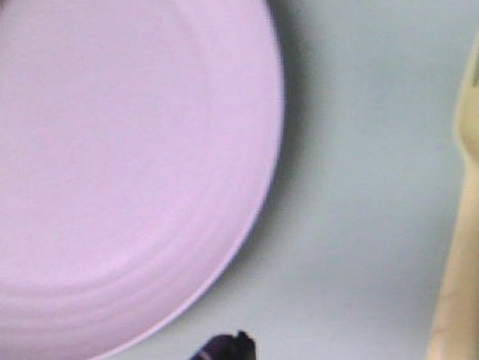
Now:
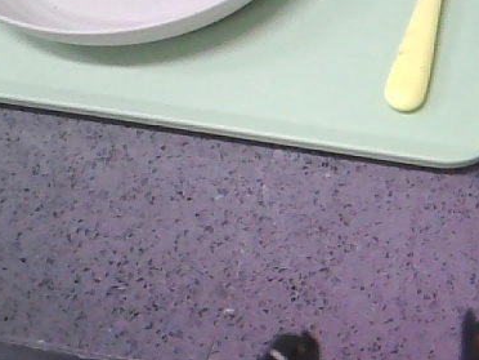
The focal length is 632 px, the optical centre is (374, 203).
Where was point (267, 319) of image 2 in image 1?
out of view
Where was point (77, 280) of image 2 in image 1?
out of view
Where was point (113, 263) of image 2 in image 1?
out of view
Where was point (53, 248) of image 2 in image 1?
out of view
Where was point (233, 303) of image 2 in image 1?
out of view
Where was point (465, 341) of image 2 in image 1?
on the gripper
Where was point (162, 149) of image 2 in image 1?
out of view
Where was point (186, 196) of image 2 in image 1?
out of view
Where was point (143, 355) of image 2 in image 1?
out of view
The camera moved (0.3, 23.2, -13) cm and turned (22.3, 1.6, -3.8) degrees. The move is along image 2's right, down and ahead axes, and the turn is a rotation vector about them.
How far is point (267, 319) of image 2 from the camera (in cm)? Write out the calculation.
Same point in image 1: out of view, so can't triangulate
Depth by eye ≈ 29.1 cm
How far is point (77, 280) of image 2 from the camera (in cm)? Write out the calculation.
Same point in image 1: out of view, so can't triangulate
Depth by eye ≈ 30.1 cm
